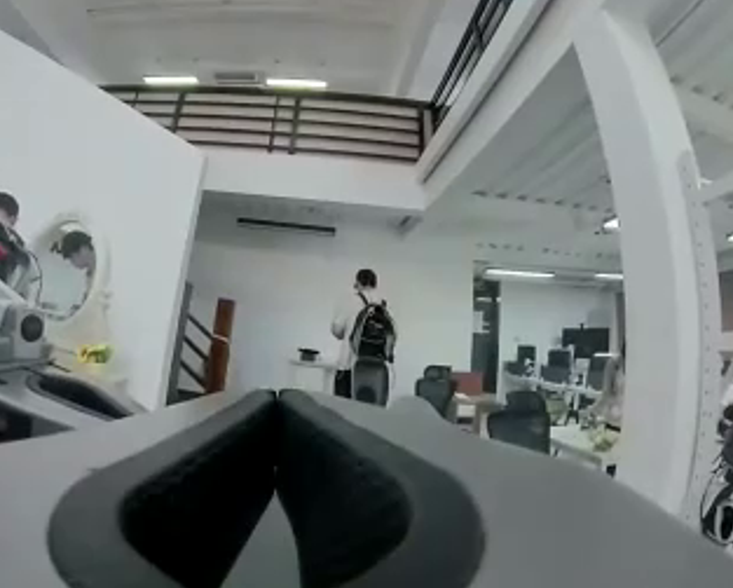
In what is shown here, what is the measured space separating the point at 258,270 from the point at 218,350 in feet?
5.179

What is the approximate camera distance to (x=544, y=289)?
6170mm

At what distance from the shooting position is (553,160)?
2.816m

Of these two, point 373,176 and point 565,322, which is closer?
point 373,176

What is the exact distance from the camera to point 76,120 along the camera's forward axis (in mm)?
1547

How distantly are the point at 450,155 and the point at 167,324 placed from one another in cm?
244.7

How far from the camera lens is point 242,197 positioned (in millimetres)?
3464

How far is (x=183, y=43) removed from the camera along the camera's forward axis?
5085mm

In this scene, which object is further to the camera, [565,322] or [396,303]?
[565,322]

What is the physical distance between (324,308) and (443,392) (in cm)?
173.6

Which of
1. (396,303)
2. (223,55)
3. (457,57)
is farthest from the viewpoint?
(223,55)

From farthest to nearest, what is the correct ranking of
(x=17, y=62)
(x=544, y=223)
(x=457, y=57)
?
(x=544, y=223) > (x=457, y=57) > (x=17, y=62)

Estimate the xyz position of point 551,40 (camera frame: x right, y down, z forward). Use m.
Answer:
(0.948, -1.129, 1.404)

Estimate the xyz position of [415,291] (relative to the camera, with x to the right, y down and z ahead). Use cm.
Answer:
(63.4, -2.4, 471.1)

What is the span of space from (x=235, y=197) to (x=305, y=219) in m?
1.215

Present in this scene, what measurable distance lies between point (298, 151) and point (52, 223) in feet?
8.368

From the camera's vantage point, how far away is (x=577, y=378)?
206.07 inches

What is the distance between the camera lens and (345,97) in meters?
3.599

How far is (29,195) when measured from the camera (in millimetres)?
1483

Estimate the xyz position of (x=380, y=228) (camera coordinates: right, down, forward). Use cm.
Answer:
(20.1, -85.7, 471.8)

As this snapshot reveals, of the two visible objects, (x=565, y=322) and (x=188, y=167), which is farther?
(x=565, y=322)

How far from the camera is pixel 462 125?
2473 millimetres

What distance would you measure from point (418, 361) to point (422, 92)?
15.302ft
